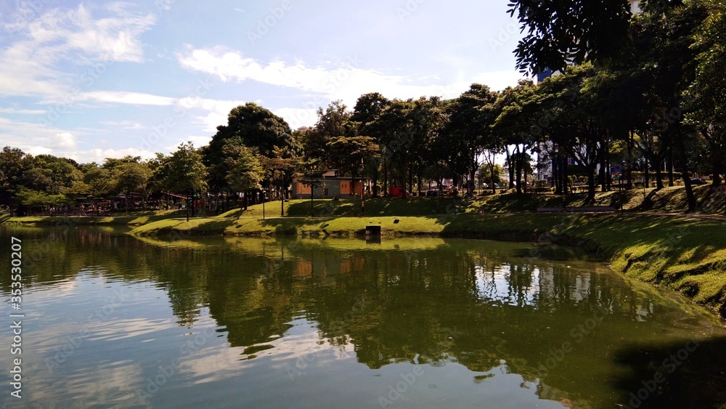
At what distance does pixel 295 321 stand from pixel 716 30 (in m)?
19.1

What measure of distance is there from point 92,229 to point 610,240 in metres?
67.1

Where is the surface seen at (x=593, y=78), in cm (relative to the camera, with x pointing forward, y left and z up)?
(3684, -1974, 1076)

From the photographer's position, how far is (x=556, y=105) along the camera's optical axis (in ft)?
147

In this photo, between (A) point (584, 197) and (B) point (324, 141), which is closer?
(A) point (584, 197)

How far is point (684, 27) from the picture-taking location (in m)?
32.1

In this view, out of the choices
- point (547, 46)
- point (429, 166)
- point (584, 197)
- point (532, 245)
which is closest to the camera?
point (547, 46)

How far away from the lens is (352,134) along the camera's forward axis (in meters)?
64.6

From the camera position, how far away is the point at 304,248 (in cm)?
3669

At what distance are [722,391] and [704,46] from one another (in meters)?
20.1

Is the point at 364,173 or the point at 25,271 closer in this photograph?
the point at 25,271

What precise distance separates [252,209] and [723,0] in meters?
55.5

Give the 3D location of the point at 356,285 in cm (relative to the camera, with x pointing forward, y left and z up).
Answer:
(2103, 30, -394)

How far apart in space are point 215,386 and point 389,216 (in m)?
47.0

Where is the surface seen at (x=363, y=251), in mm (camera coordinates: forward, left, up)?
(33656, -28, -3692)

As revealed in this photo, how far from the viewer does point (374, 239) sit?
4350cm

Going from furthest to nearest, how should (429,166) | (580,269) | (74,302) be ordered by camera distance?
(429,166) → (580,269) → (74,302)

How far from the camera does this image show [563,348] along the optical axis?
39.2ft

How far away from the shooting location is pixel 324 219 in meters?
52.5

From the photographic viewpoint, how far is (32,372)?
36.0ft

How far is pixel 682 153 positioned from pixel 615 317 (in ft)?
88.7

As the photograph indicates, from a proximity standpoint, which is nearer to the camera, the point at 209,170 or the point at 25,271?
the point at 25,271

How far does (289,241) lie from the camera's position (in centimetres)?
4222
